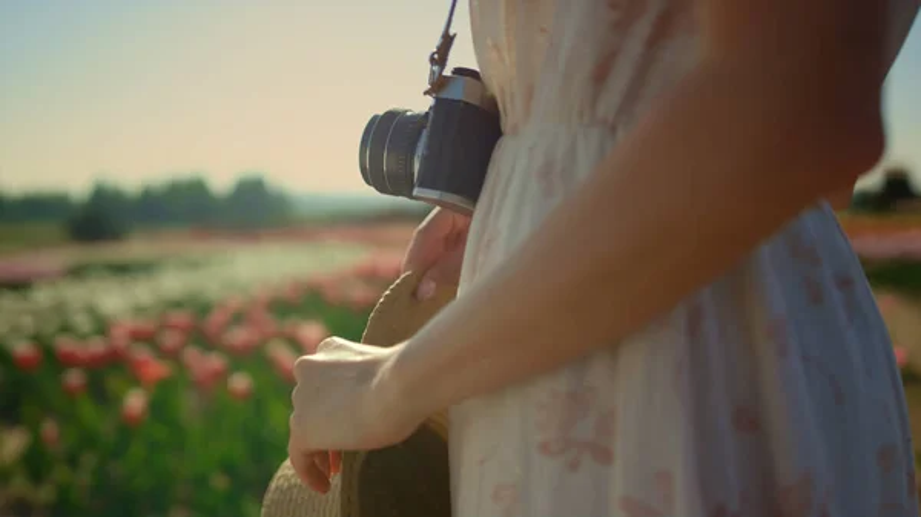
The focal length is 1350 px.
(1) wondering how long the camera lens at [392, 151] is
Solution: 6.1 centimeters.
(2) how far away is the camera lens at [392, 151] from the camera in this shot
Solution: It's 96.6 centimeters away.
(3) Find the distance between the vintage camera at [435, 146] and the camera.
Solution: Somewhere near 90.3 centimeters.
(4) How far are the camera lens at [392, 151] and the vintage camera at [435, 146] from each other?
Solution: Approximately 7.1 centimeters.
